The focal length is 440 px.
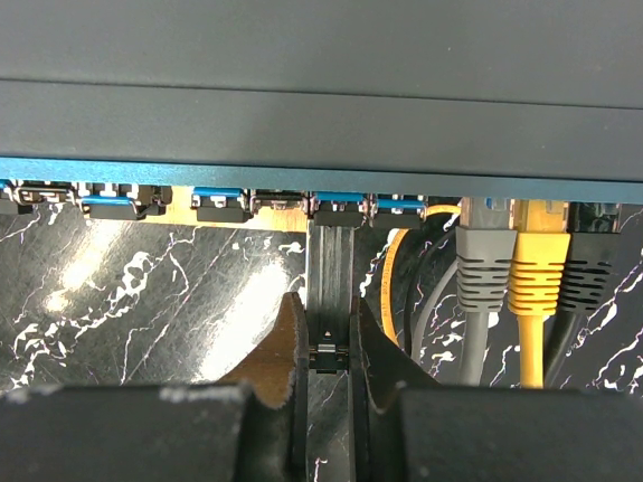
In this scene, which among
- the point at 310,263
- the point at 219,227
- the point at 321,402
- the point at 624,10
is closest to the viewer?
the point at 624,10

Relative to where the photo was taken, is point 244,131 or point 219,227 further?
point 219,227

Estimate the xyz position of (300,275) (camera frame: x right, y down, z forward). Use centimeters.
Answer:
(-2.0, 3.4, 42.5)

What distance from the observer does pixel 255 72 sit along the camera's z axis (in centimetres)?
9.3

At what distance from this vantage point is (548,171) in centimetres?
9.7

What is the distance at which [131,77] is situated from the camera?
0.305ft

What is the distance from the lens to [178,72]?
0.304 feet

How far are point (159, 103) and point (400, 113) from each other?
0.170ft

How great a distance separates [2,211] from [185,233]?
31.0 centimetres

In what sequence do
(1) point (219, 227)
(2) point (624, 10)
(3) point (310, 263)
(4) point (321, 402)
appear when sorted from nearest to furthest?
(2) point (624, 10), (3) point (310, 263), (1) point (219, 227), (4) point (321, 402)

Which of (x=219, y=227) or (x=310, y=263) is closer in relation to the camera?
(x=310, y=263)

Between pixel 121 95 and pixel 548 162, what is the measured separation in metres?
0.094

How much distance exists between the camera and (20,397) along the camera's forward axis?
0.112ft

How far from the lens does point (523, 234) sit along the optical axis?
0.110m

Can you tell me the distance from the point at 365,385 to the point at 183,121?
2.59 inches

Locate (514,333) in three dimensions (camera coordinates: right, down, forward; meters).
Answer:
(0.199, 0.095, 0.440)

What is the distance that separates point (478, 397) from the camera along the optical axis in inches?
1.29

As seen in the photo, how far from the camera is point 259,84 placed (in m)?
0.093

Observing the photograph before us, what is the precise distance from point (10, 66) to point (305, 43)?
6.1 centimetres

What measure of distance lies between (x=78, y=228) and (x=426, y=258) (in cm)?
32.4

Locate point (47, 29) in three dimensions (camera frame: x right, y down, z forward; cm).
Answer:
(-5.6, -4.3, 9.1)

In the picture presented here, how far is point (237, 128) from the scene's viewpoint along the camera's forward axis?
3.75 inches

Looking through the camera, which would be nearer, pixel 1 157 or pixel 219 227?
pixel 1 157
